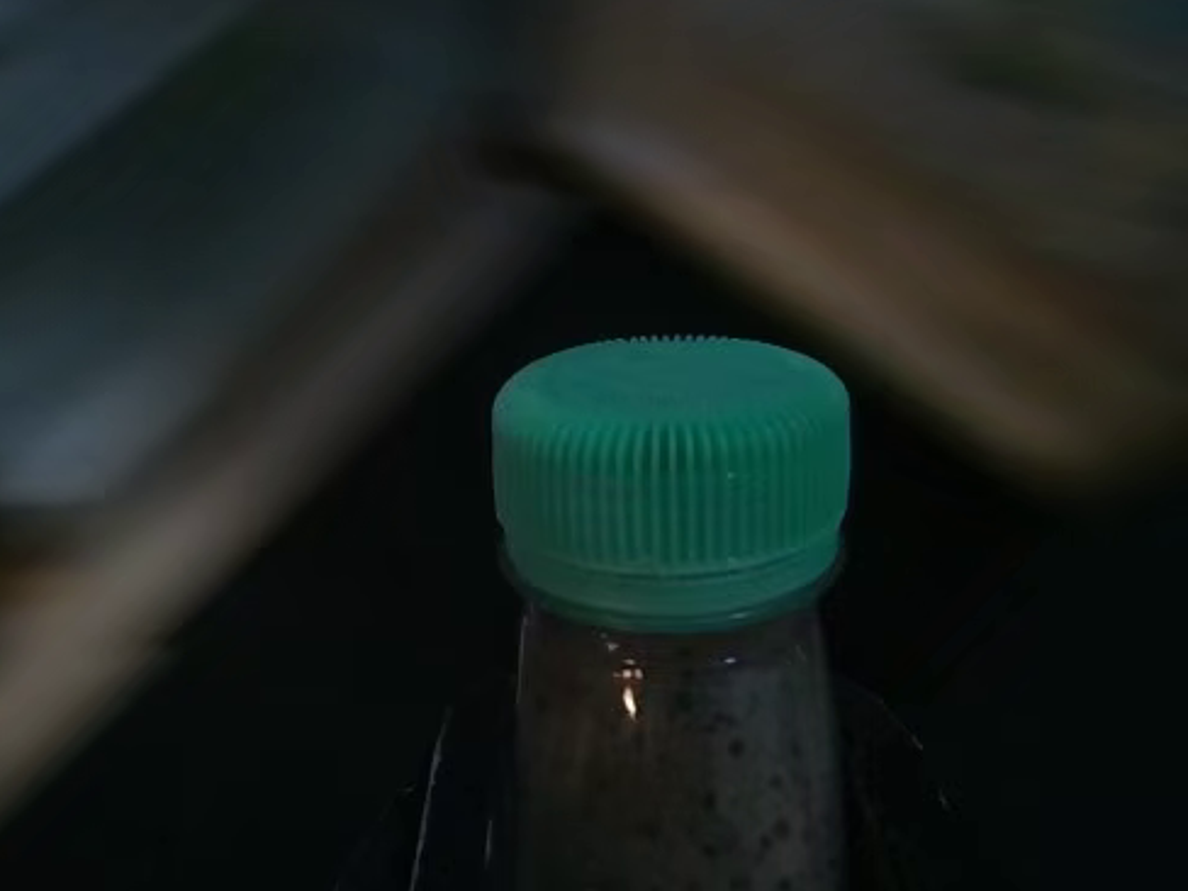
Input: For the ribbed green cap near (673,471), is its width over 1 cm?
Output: yes
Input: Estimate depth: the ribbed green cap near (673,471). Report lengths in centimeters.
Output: 6.9
